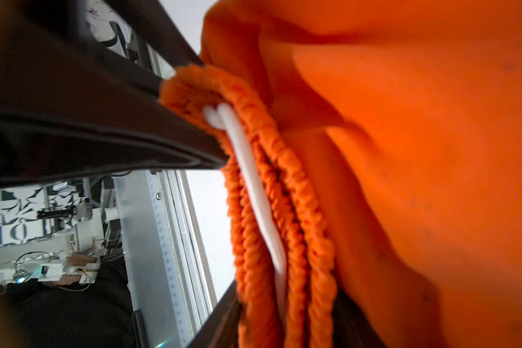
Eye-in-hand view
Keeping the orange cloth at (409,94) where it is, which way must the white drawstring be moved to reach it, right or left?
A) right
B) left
A) right
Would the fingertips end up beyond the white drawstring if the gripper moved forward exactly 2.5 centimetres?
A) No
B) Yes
B) Yes
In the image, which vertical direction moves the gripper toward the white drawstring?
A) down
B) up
B) up
